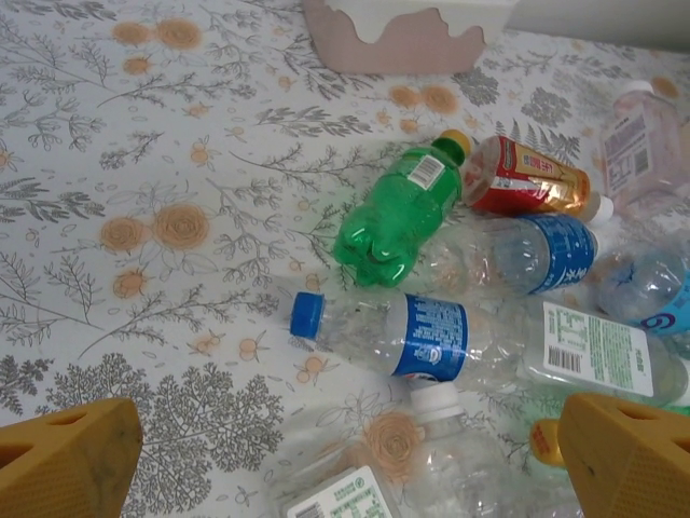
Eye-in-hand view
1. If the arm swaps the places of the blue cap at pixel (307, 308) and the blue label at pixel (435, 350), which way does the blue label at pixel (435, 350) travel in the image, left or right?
left
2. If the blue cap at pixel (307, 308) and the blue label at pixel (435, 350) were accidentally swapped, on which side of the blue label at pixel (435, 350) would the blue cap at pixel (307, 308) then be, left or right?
right
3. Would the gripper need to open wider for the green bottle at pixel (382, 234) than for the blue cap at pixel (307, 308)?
yes
